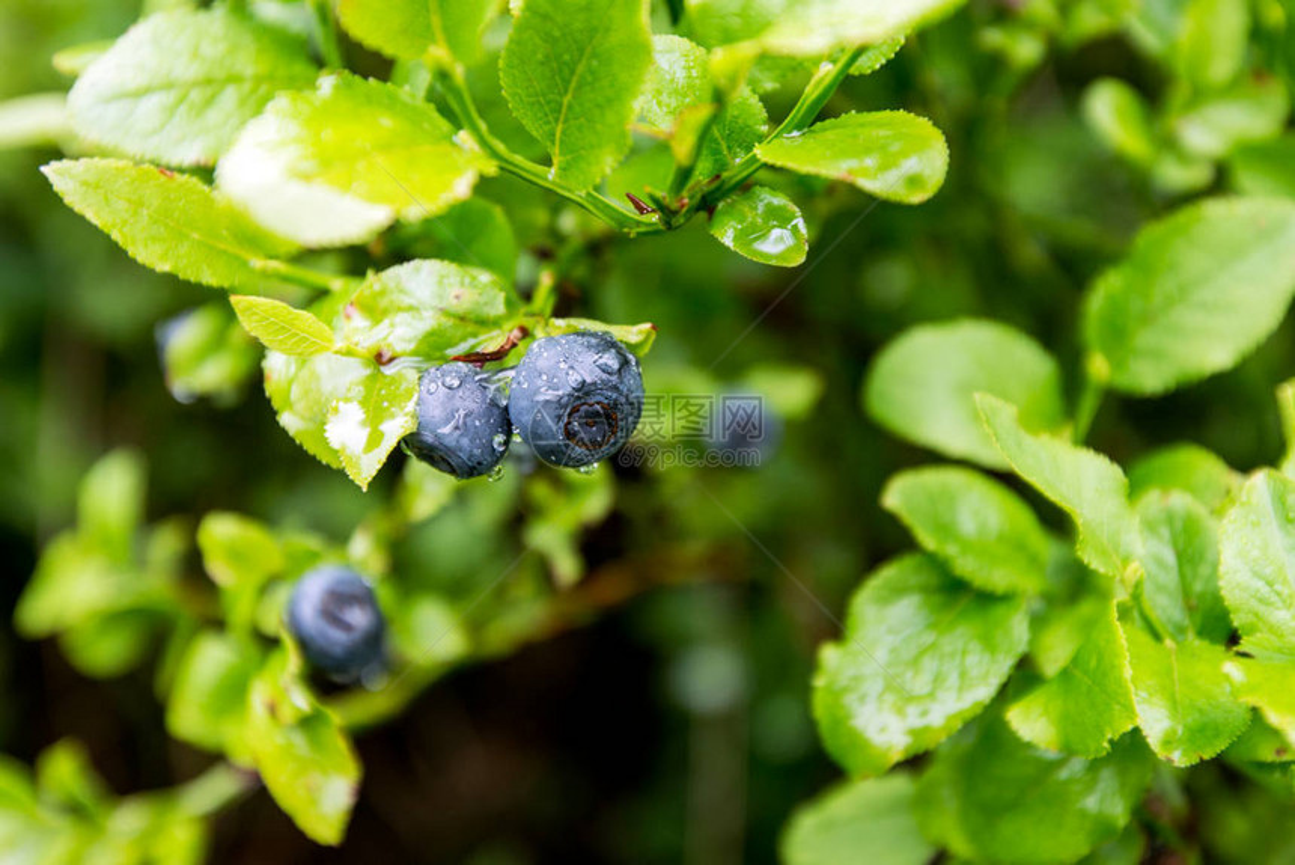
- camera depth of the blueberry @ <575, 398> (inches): 3
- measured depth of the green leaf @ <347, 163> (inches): 3
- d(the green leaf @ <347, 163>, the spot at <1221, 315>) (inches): 3
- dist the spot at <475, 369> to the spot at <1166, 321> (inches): 2
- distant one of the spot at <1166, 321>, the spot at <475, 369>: spot at <1166, 321>
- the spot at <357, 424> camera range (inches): 3
